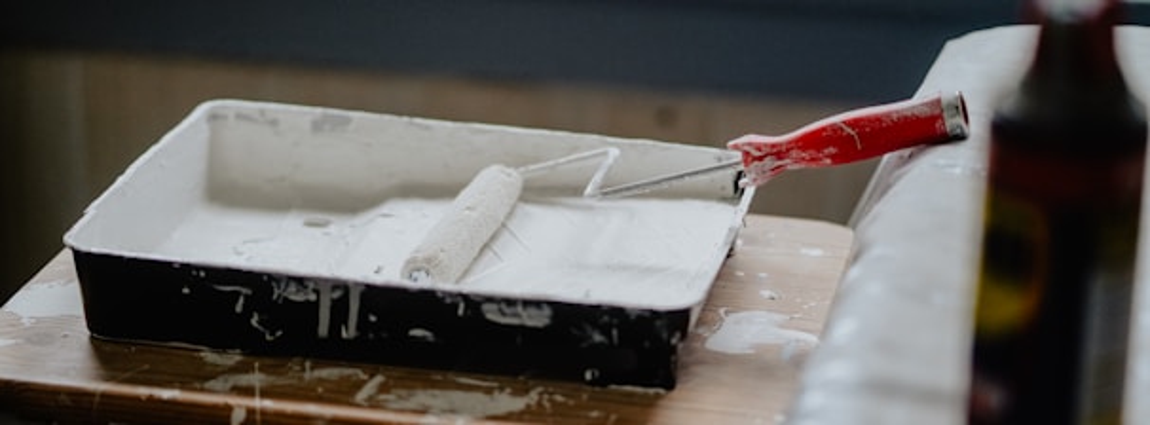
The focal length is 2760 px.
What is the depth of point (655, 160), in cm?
142.5
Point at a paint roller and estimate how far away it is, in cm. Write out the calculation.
Position in the image: (754, 167)
Edges: (401, 270), (964, 110)
Size in pixels = √((964 − 401)² + (270 − 110)²) = 585 px
Real size ≈ 28.0 cm
Depth = focal length × real size ÷ size in pixels = 2760 × 28.0 ÷ 585 = 132.1 cm
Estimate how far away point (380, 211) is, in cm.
143.1
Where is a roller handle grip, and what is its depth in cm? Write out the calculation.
Position in the image: (854, 135)
Edges: (742, 162), (964, 112)
Size in pixels = √((964 − 742)² + (162 − 112)²) = 228 px
Real size ≈ 10.8 cm
Depth = focal length × real size ÷ size in pixels = 2760 × 10.8 ÷ 228 = 130.7 cm
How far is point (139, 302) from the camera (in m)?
1.292
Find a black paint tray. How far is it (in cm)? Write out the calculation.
Position in the image: (355, 221)
Edges: (71, 232), (720, 260)
Size in pixels = √((720 − 71)² + (260 − 232)²) = 650 px
Real size ≈ 32.0 cm
Depth = focal length × real size ÷ size in pixels = 2760 × 32.0 ÷ 650 = 135.9 cm
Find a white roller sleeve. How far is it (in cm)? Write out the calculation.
Position in the image: (465, 226)
Edges: (418, 281), (515, 171)
Size in pixels = √((515 − 418)² + (281 − 171)²) = 147 px
Real size ≈ 7.1 cm
Depth = focal length × real size ÷ size in pixels = 2760 × 7.1 ÷ 147 = 133.3 cm
